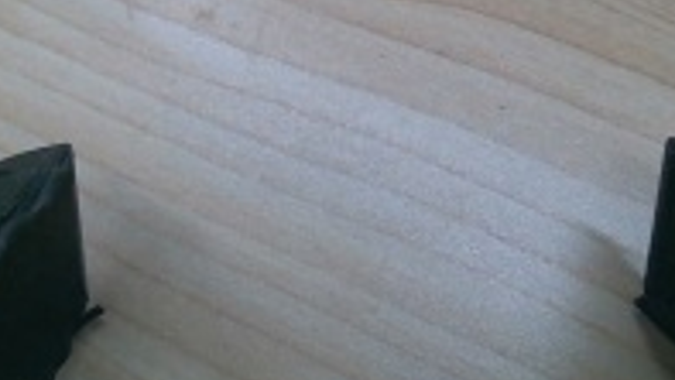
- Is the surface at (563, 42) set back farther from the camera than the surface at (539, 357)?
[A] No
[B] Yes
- B
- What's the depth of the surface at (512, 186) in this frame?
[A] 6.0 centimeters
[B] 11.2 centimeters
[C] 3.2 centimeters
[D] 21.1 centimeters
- B
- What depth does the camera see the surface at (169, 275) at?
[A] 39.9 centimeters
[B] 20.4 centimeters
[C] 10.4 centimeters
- C
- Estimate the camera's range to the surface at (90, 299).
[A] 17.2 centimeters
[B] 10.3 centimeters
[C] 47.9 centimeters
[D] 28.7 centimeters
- B
